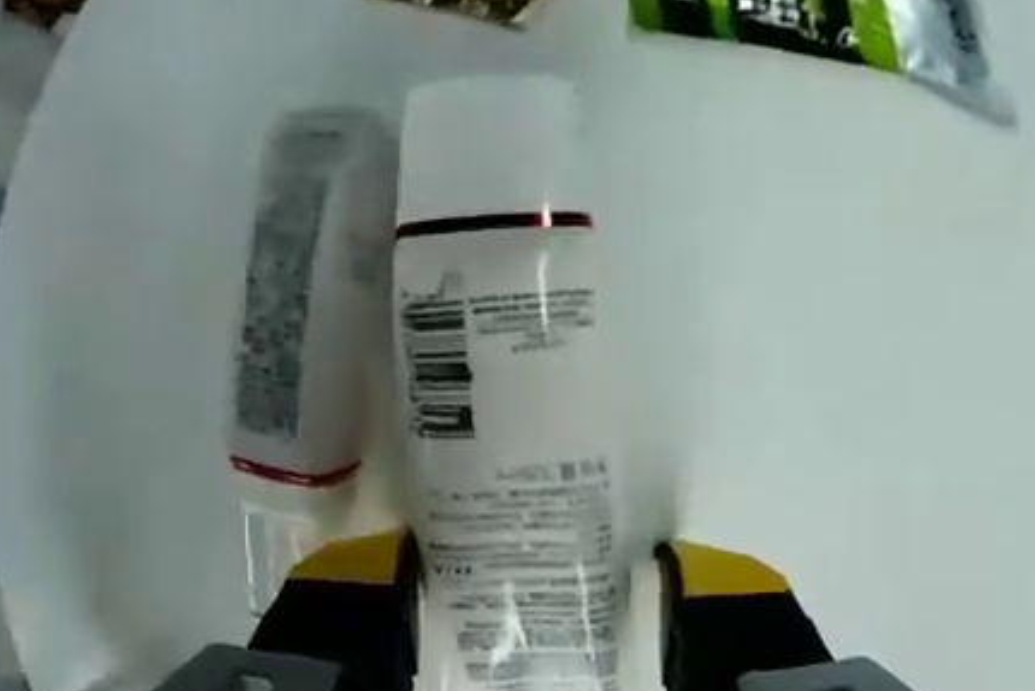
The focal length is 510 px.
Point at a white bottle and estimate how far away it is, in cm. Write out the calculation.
Pixel: (501, 429)
Edge pixels: (402, 434), (615, 412)
Apparent size = √((615 - 402)² + (434 - 412)²) = 214 px
Physical size ≈ 4.3 cm
Depth = focal length · physical size / apparent size = 510 · 4.3 / 214 = 10.2 cm
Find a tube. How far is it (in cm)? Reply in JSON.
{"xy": [294, 309], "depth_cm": 9.7}
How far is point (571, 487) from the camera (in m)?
0.097
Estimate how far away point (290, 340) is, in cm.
9.7
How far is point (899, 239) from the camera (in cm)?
12.5
